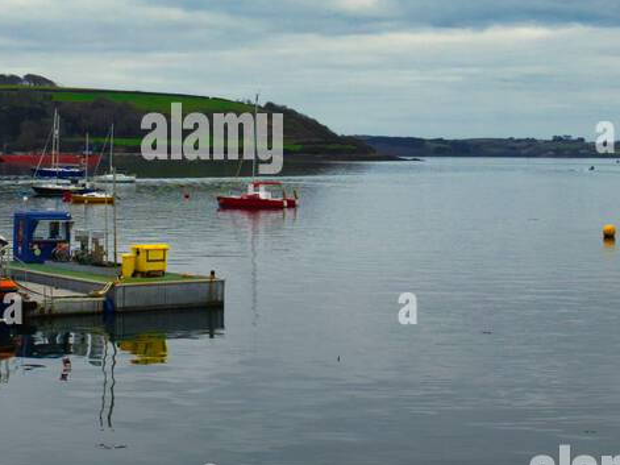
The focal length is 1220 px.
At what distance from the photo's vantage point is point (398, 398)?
33.0m

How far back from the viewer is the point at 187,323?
149 feet

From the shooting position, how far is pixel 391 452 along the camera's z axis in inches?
1063

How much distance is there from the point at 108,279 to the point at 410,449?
938 inches

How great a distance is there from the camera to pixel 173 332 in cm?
4342

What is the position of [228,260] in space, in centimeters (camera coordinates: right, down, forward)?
(-483, 162, 7122)

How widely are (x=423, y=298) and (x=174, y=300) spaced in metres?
13.0

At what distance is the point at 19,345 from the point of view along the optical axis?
3999cm

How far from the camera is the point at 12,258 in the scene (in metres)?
54.8

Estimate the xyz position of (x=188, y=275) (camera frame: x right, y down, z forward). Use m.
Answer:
(-5.03, 1.80, 50.07)

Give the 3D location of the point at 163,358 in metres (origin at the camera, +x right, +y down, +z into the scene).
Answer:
(-4.66, 4.02, 38.49)

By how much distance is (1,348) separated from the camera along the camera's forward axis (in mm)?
39515

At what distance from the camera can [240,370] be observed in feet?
120

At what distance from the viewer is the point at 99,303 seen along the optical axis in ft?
151
